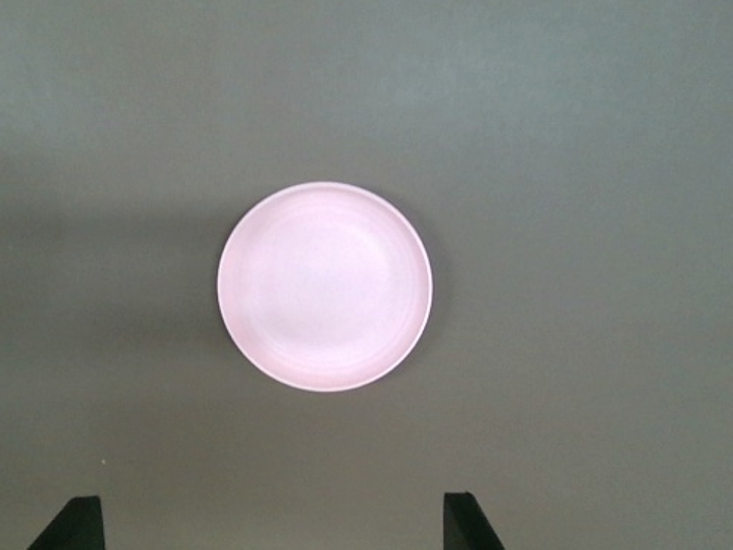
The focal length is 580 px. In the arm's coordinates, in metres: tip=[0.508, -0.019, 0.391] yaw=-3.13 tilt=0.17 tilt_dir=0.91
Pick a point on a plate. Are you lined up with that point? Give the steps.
Plate: at (324, 281)
Going straight down, the gripper lands at: (340, 256)
Error right in the image ≈ -0.014 m
Error up in the image ≈ -0.025 m
Image right, in the arm's axes = (cos(yaw), sin(yaw)) = (cos(-3.13), sin(-3.13)) = (-1.000, -0.012)
Image up, in the arm's axes = (-sin(yaw), cos(yaw)) = (0.012, -1.000)
Move = error right × image right + error up × image up = -0.014 × (-1.000, -0.012) + (-0.025) × (0.012, -1.000) = (0.014, 0.025) m
Target = tip + move = (0.508, -0.019) + (0.014, 0.025) = (0.522, 0.006) m
Distance to move = √(0.014² + 0.025²) = 0.029 m
Lined up (within 0.02 m)? 0.029 ≥ 0.02, so no
